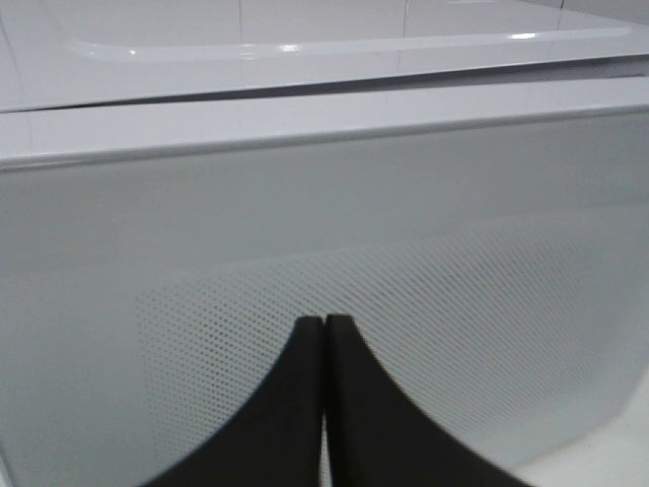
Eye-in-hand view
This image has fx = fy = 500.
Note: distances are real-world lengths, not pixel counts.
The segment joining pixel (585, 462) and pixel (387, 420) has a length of 13 inches.
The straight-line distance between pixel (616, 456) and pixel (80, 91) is 15 inches.
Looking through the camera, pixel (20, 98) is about 6 inches away.
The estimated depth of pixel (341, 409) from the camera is 3 inches.
